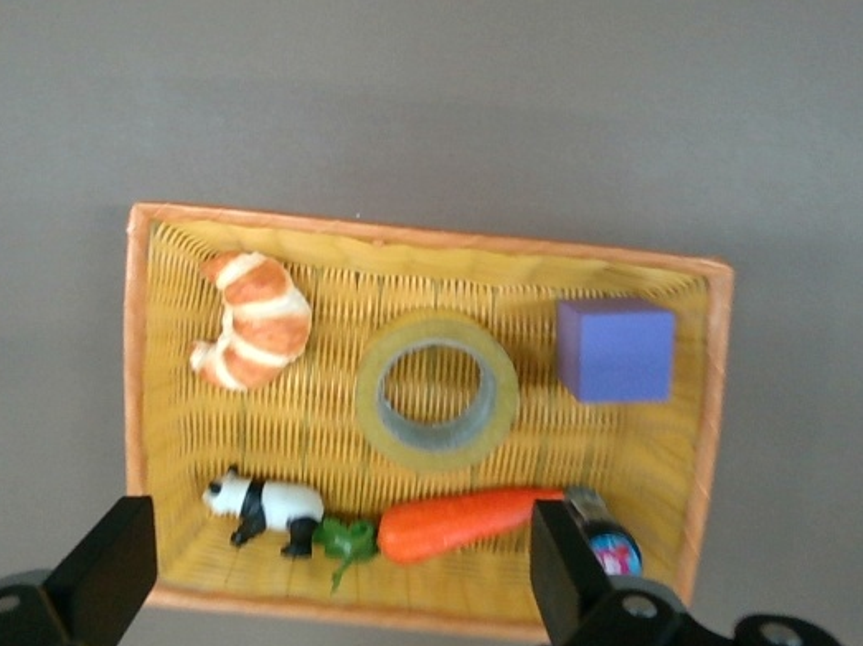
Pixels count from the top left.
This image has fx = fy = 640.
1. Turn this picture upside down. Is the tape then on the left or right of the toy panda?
left
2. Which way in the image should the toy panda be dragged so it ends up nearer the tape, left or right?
right
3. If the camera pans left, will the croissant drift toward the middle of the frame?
yes
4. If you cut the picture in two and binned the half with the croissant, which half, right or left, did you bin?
left
